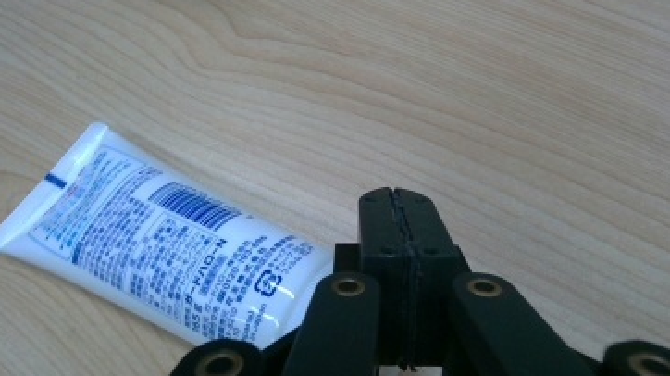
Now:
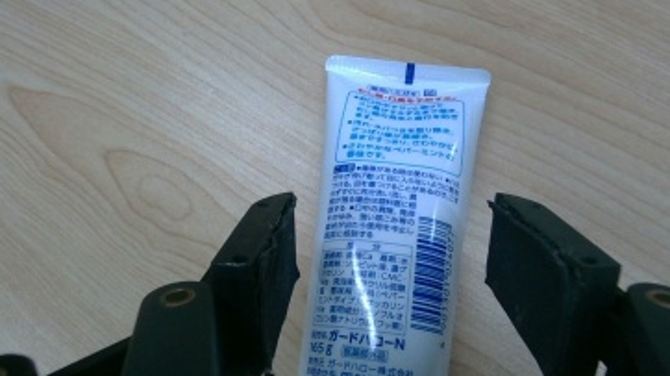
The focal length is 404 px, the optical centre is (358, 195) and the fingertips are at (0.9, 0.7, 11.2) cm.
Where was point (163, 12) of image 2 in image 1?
[64, 61]
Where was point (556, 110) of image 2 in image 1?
[387, 118]
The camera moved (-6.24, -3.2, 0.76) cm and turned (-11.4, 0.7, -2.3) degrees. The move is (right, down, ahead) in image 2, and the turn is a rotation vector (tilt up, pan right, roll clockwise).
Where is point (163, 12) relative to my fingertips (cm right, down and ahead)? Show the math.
In image 1: (64, 61)
Lens distortion: small
Corrected for the turn = (64, 61) rotated by (11.4, -0.7, 2.3) degrees = (35, -51)
Shift in x = 35 - 163 = -128 px
Pixels from centre = 35 - 358 = -323 px
Depth = (focal length × move right - pixels from centre × move ahead) / shift = (404 × (-6.24) - (-323) × 0.76) / (-128) = (-2520.96 - (-245.48)) / (-128) = -2275.48 / (-128) = 17.8 cm
Right of the camera ≈ -8.7 cm
Down from the camera ≈ -8.2 cm
From the fingertips = (right, down, depth) - fingertips = (-8.7, -8.2, 17.8) - (0.9, 0.7, 11.2) = (-9.6, -8.9, 6.6) cm
Is that point where the fingertips would close? no
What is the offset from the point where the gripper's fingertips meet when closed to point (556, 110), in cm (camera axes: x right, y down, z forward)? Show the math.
In image 1: (387, 118)
Lens distortion: small
Corrected for the turn = (387, 118) rotated by (11.4, -0.7, 2.3) degrees = (389, 32)
Shift in x = 389 - 556 = -167 px
Pixels from centre = 389 - 358 = 31 px
Depth = (focal length × move right - pixels from centre × move ahead) / shift = (404 × (-6.24) - 31 × 0.76) / (-167) = (-2520.96 - 23.56) / (-167) = -2544.52 / (-167) = 15.2 cm
Right of the camera = (x - centre x) × depth / focal length = (556 - 358) × 15.2 / 404 = 7.4 cm
Down from the camera = (y - centre y) × depth / focal length = (110 - 195) × 15.2 / 404 = -3.2 cm
From the fingertips = (right, down, depth) - fingertips = (7.4, -3.2, 15.2) - (0.9, 0.7, 11.2) = (6.5, -3.9, 4.0) cm
Is that point where the fingertips would close? no
